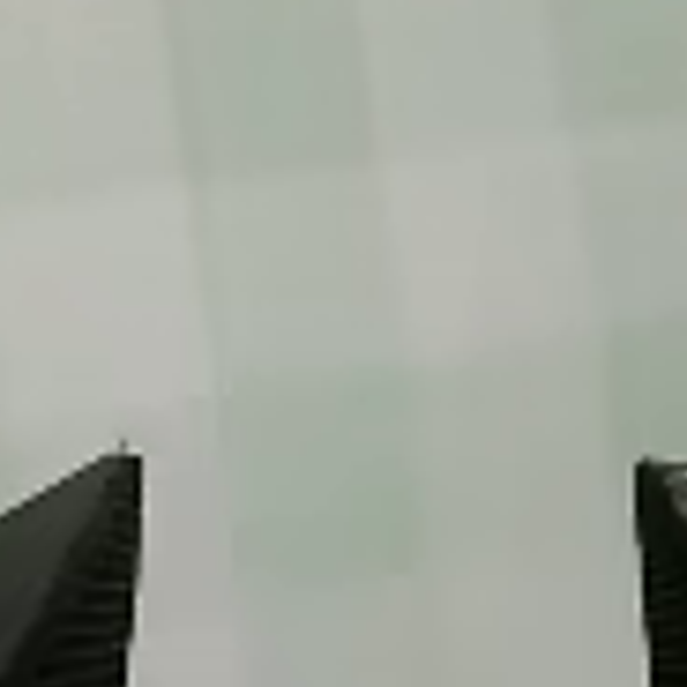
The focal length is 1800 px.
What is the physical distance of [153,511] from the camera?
1.131ft

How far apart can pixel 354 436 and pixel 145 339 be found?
0.045m

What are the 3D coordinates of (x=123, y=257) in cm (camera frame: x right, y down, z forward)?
(-4.2, -1.7, 34.5)

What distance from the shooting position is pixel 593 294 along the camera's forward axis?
1.197 ft

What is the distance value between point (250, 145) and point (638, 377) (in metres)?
0.092

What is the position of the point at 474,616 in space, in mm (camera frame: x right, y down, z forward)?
(26, 54, 357)

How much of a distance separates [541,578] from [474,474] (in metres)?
0.025

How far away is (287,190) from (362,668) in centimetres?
9.4

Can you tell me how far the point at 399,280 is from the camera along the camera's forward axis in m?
0.356

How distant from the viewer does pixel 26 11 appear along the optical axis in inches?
13.51

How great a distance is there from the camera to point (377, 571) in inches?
13.91

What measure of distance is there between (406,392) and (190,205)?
0.184 ft

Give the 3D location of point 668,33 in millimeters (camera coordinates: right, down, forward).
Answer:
(68, -65, 370)

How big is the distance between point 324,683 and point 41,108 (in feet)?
0.404

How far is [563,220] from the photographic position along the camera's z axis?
36.4 cm

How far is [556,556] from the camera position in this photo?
0.361 metres

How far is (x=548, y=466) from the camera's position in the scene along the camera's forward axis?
361 mm

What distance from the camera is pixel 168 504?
345 mm
